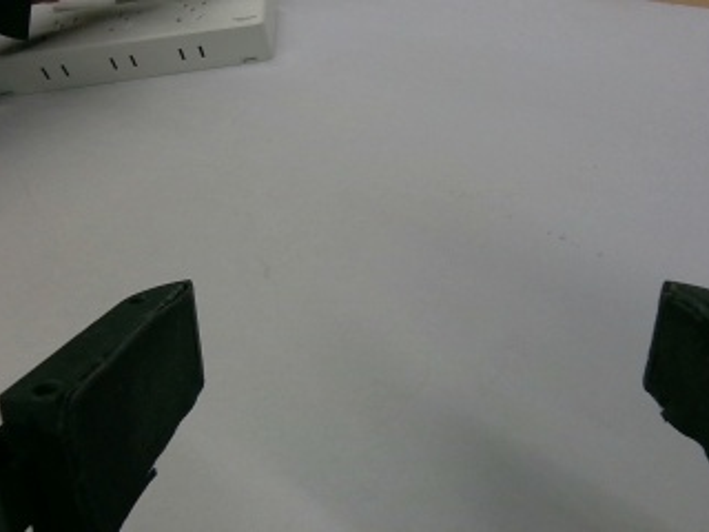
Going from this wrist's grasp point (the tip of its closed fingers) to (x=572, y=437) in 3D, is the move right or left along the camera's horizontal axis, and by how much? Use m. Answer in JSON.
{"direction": "right", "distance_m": 0.049}

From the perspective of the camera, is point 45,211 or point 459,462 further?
point 45,211

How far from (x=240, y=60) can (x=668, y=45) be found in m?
0.259

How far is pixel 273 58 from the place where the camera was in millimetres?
316

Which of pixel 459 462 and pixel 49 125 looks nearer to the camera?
pixel 459 462

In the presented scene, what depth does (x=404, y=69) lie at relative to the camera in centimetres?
28.7

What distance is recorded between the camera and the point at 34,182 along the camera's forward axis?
256 mm

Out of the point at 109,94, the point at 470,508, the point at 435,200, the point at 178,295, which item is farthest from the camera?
the point at 109,94

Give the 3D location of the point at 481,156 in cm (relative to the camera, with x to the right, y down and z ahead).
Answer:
(6.0, -5.2, 22.5)

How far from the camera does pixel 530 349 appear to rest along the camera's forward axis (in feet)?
0.515

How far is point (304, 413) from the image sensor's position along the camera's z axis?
0.503ft

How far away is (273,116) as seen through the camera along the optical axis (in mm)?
269

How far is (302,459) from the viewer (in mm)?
144

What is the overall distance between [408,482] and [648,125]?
7.94 inches

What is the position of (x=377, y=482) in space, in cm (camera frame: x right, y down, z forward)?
(0.7, 6.2, 13.7)

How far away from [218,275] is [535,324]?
0.401ft

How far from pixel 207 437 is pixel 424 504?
6.9cm

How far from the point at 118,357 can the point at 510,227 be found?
0.524 feet

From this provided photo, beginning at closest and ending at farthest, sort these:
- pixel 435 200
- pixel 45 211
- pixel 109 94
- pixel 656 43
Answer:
pixel 435 200
pixel 45 211
pixel 656 43
pixel 109 94

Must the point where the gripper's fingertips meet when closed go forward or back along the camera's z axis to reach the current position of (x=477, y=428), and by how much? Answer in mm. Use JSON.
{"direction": "forward", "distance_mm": 30}

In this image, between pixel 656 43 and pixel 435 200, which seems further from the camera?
pixel 656 43

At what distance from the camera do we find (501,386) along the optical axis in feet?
0.491

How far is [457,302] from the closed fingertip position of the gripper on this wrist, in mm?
66

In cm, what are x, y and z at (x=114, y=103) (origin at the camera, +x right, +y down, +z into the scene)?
(-14.7, -10.0, 30.1)

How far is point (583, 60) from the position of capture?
27.0 centimetres

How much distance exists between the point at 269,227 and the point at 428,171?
7.7cm

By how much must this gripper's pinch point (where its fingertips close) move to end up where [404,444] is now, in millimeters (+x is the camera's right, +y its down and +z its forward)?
(1, 47, 31)
